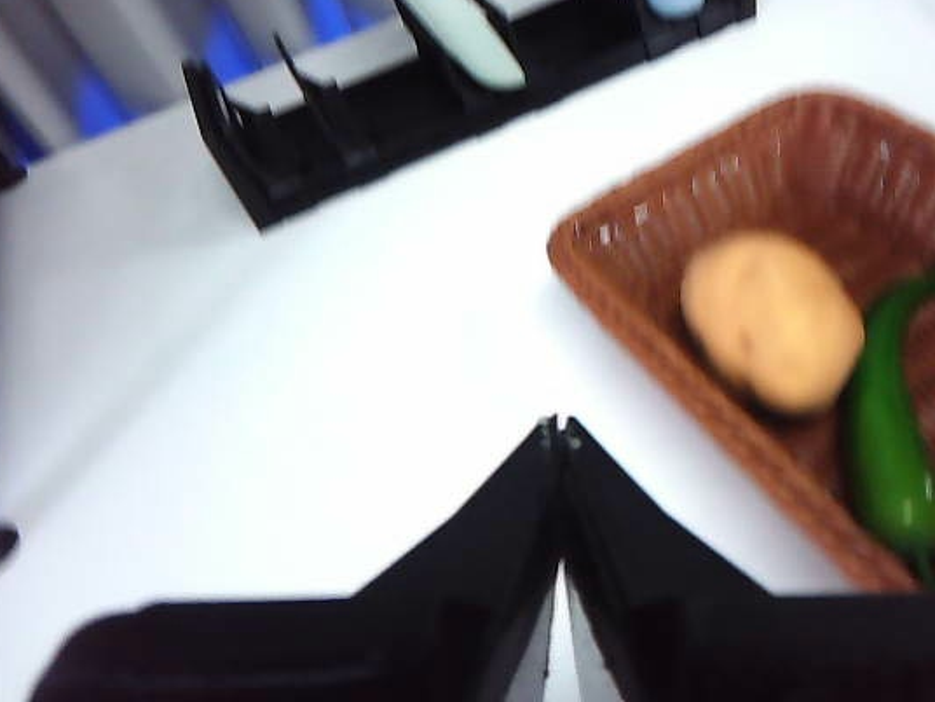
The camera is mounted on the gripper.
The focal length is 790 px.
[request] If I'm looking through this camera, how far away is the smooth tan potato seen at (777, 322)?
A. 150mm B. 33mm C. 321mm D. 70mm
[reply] C
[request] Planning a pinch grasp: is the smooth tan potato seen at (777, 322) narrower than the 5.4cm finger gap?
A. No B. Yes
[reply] A
